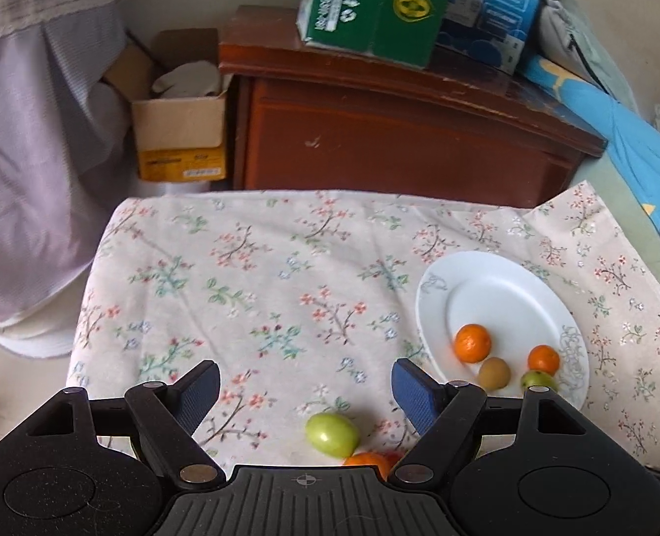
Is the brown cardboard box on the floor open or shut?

The cardboard box is open at the top.

The surface at 0,201 or the surface at 246,385, which one's closer?

the surface at 246,385

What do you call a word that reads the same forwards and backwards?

A word that reads the same in both directions is called a palindrome.

What depth would a depth sensor at the camera report for the surface at 89,78 in centimeters?

32.3 cm

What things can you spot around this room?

I can see a white plate, some orange, green and brown fruits, a floral cloth, a reddish-brown wooden cabinet, several boxes and a black gripper.

Which is at a greater distance from the camera, the green fruit near 331,433 or the surface at 360,70?

the surface at 360,70

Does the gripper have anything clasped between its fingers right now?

No, the gripper's fingers are spread apart and don't appear to be holding anything.

